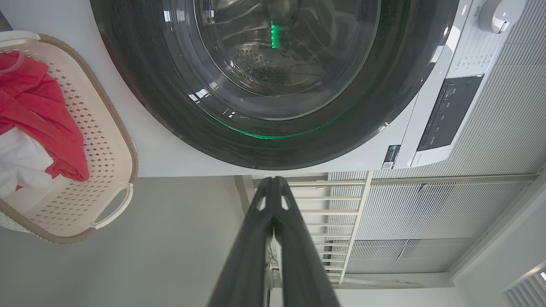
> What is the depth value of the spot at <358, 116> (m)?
0.377 metres
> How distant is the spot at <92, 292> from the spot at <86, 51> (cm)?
56.4 centimetres
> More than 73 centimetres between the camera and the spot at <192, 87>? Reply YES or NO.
NO
